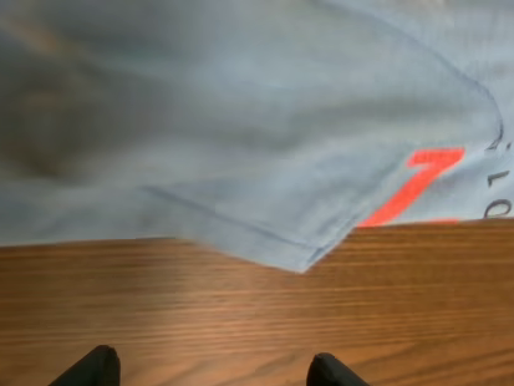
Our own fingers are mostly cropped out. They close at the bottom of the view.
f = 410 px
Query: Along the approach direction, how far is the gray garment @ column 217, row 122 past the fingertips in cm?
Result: 8.0 cm
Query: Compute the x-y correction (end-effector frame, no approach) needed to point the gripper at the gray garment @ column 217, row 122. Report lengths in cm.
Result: 0.1 cm to the right, then 4.0 cm up
